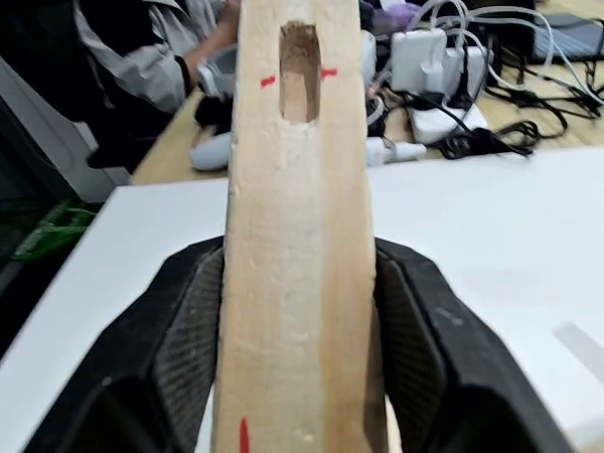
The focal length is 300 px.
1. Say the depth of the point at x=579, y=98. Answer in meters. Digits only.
0.490
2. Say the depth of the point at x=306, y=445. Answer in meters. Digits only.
0.066
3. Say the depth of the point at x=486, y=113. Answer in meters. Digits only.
0.499
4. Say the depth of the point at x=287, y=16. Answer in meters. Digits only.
0.100
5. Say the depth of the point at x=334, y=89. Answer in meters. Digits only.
0.093
